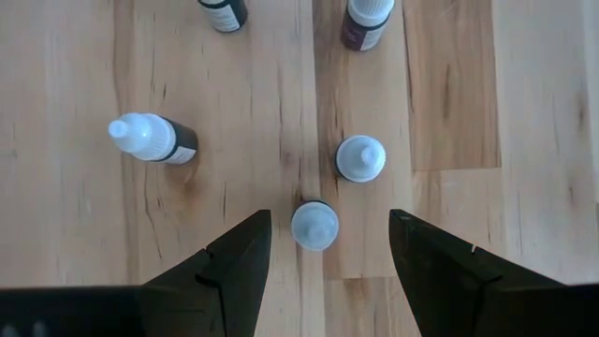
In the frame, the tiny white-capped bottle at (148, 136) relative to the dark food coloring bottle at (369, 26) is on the left.
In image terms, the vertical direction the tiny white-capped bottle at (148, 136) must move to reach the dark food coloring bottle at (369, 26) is up.
